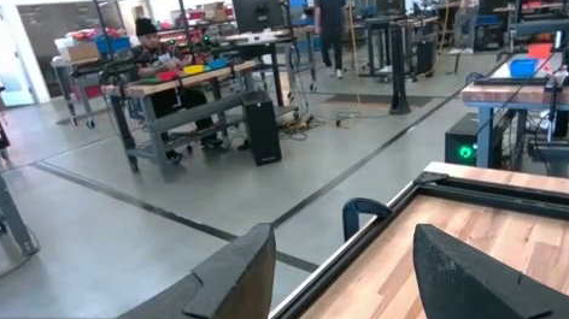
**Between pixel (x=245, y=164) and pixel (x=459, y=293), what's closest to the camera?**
pixel (x=459, y=293)

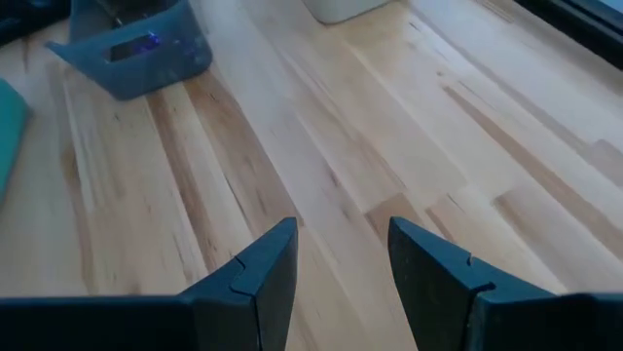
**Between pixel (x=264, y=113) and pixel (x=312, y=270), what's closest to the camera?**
pixel (x=312, y=270)

